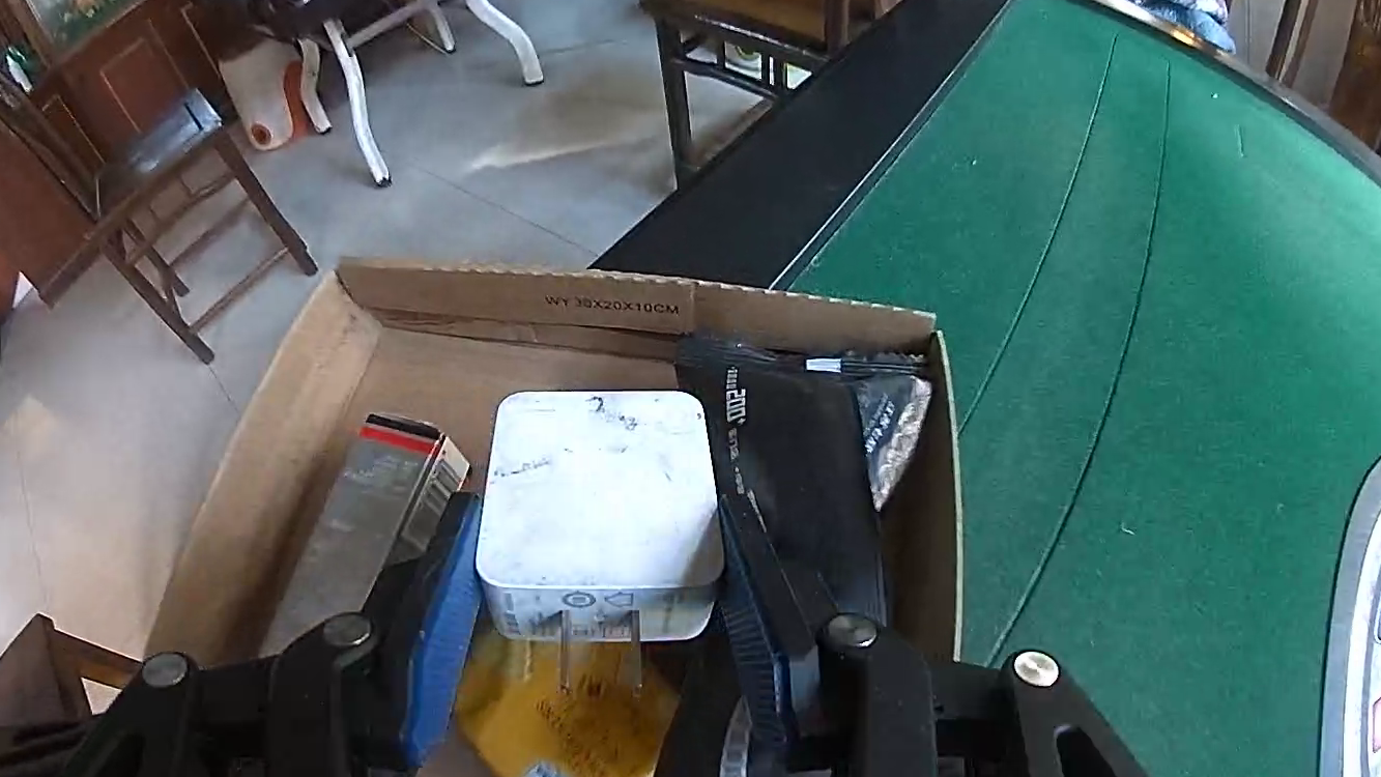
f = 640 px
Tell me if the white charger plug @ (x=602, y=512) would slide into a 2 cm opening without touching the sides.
no

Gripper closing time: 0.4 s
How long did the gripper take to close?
0.4 s

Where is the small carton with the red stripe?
It is inside the open cardboard box, on the left side.

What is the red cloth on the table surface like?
The table surface is green, not red.

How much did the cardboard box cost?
The photo doesn't show what the box cost, so I can't tell.

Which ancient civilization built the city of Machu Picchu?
The Inca civilization built Machu Picchu.

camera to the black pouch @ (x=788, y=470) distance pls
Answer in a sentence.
Looking through the camera, the black pouch @ (x=788, y=470) is about 13.2 cm away.

